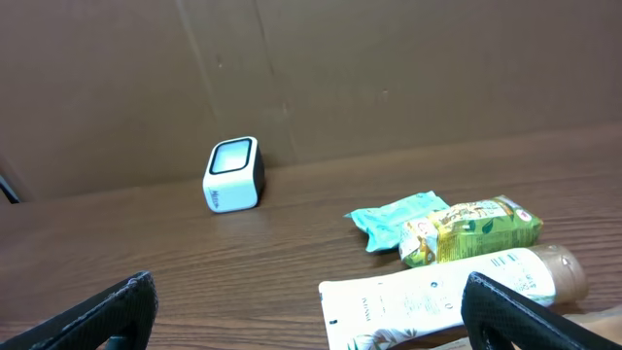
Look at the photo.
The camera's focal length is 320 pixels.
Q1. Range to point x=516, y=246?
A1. 0.304 m.

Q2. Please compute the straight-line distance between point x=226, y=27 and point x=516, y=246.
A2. 0.555 m.

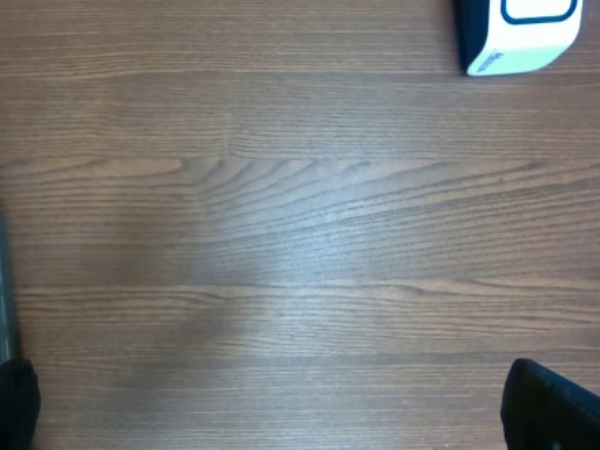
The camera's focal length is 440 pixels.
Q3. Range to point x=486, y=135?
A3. 0.473 m.

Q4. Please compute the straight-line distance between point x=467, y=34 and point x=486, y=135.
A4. 0.103 m.

